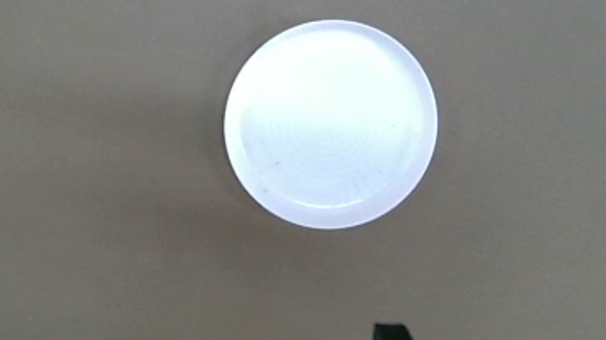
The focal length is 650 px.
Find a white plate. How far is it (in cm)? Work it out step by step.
Pixel: (331, 110)
Endpoints: (224, 124), (436, 124)
Size in pixels = 436 − 224 = 212 px
Physical size ≈ 18.4 cm
Distance from the camera = focal length × physical size ÷ size in pixels = 650 × 18.4 ÷ 212 = 56.4 cm
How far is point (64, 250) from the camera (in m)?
0.599
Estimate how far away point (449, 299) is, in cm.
60.0
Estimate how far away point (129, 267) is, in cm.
60.0
